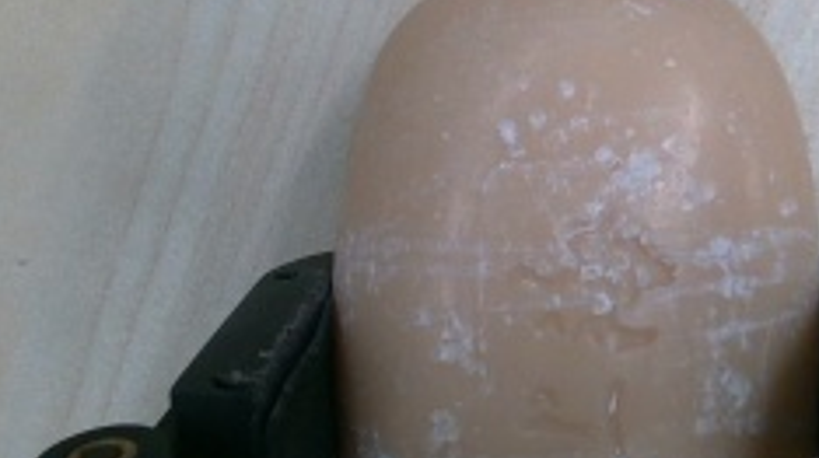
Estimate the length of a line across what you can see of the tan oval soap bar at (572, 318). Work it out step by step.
Actual size ~ 5.2 cm
Edges: (337, 318), (817, 318)
Size in the image = 817 - 337 = 480 px
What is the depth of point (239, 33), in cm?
11.5
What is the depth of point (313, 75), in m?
0.116
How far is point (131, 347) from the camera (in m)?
0.117
